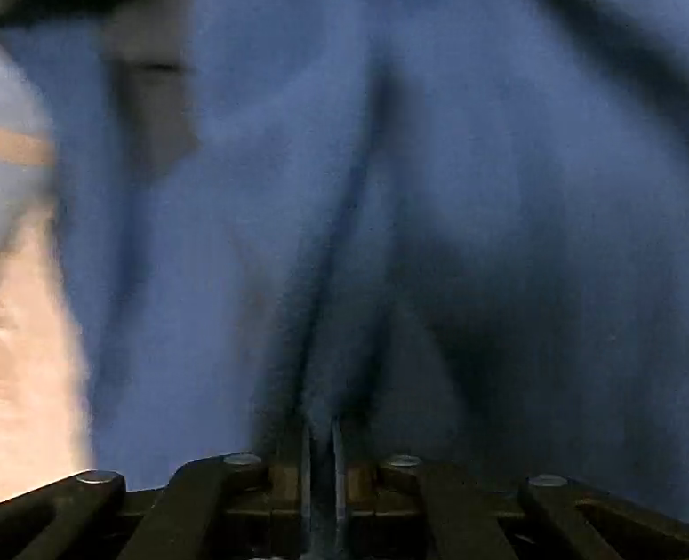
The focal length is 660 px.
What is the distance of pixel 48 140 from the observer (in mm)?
552

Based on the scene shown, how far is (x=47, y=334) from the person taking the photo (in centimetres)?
58.4

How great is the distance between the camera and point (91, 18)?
40.0cm

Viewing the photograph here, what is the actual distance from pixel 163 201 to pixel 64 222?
0.117 m

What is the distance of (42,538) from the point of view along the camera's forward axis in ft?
0.230

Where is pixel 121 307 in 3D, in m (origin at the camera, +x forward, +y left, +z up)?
(0.375, 0.131, -0.016)

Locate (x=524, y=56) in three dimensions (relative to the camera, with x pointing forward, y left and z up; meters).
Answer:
(0.195, -0.057, 0.070)

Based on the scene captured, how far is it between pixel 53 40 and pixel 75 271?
0.538 ft

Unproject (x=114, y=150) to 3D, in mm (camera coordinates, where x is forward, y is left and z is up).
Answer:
(383, 140, 79)

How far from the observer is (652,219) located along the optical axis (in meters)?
0.160

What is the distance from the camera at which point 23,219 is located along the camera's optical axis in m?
0.636

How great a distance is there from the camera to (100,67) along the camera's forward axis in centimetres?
39.0

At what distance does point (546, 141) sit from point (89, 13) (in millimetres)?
341

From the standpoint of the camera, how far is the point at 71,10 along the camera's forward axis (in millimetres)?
394

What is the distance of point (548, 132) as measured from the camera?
18.5 cm
